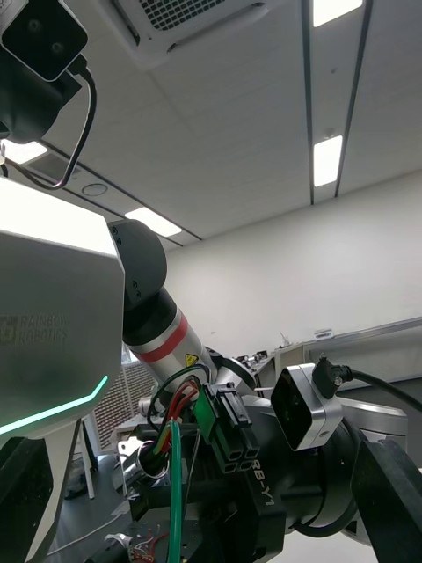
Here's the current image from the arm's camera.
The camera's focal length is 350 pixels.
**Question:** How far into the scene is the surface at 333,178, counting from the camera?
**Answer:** Estimated at 13.7 ft.

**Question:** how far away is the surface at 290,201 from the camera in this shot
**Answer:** Its depth is about 15.2 ft.

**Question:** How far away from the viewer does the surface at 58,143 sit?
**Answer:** Approximately 8.3 ft.

